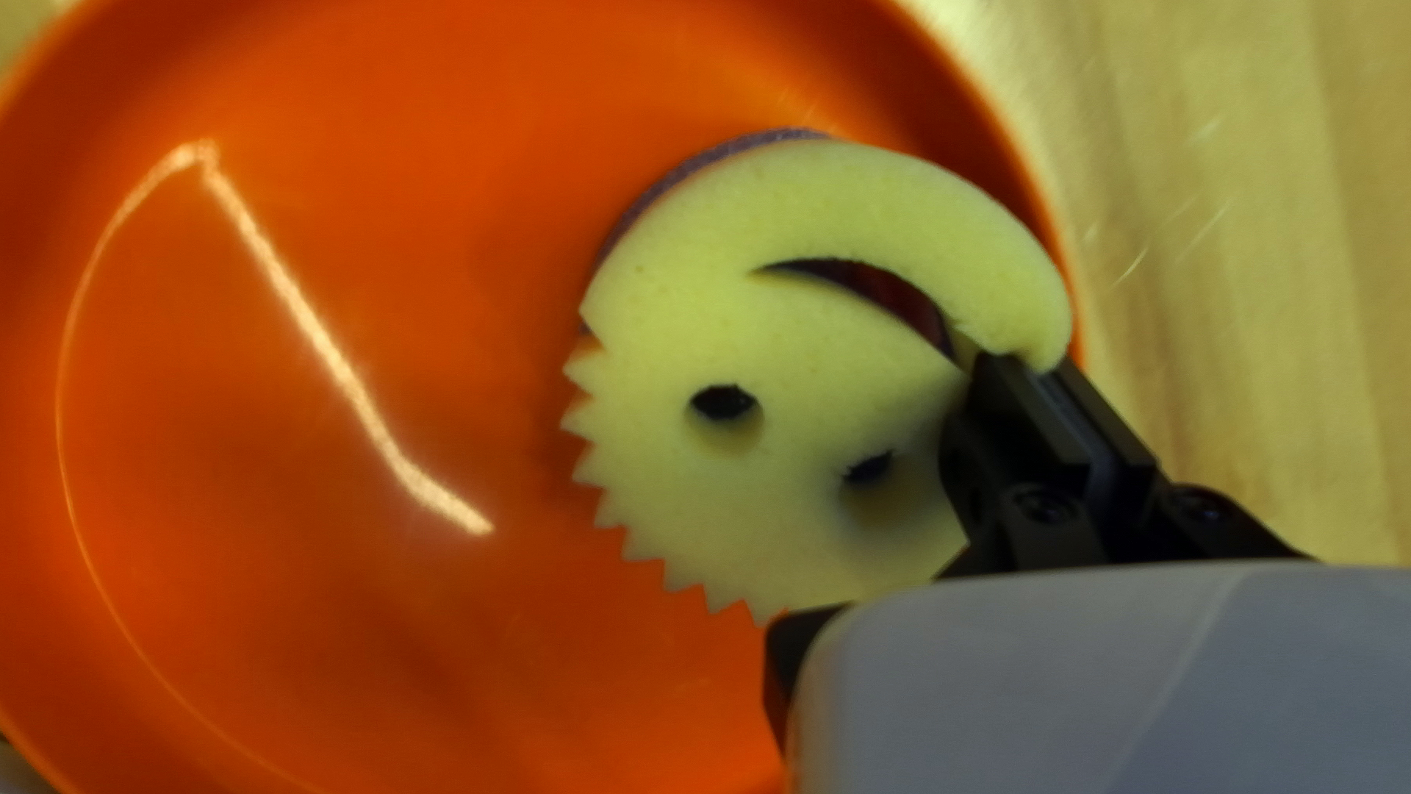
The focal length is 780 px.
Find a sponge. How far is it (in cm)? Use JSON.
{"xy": [809, 369], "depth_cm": 14.8}
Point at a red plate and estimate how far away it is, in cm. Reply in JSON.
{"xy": [295, 175], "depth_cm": 16.0}
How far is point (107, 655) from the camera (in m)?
0.182
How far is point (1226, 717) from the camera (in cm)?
6.5
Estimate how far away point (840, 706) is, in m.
0.069
